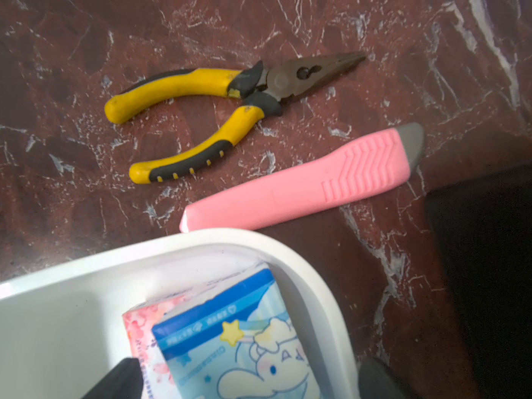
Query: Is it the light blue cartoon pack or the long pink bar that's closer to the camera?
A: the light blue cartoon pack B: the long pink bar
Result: A
